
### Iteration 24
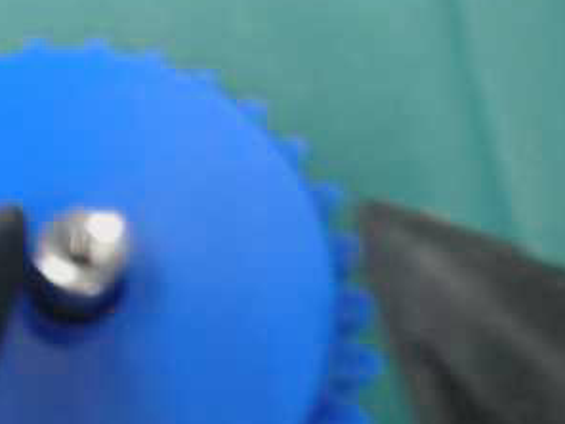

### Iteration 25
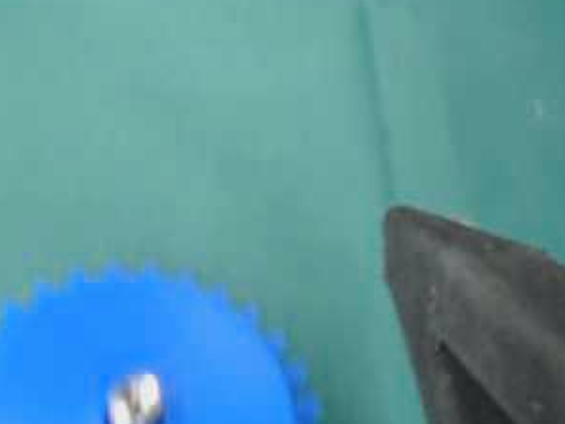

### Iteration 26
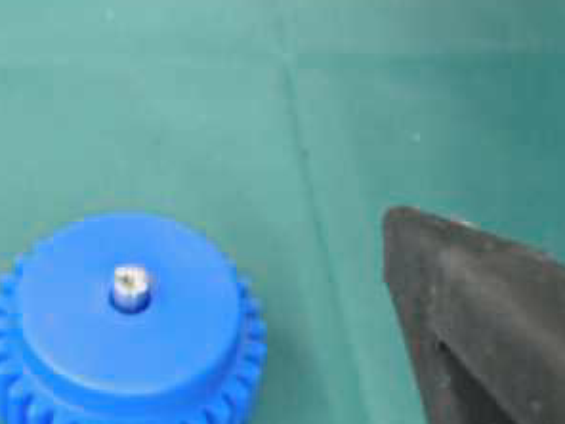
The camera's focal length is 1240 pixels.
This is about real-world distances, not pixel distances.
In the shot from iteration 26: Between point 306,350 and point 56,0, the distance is 7.9in.
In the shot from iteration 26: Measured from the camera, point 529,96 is 20.5in away.
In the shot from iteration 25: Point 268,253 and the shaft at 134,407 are 3.2in apart.
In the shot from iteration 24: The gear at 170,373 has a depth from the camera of 6.0in.
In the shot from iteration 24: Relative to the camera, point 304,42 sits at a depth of 8.8in.
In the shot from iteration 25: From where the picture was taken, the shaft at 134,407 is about 10.3in away.
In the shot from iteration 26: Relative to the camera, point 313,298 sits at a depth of 17.4in.
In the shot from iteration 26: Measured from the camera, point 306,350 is 16.8in away.
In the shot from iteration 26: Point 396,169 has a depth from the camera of 19.1in.
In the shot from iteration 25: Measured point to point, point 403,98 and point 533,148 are 1.5in apart.
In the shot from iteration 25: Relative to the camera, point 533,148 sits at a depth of 14.1in.
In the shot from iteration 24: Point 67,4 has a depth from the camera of 8.6in.
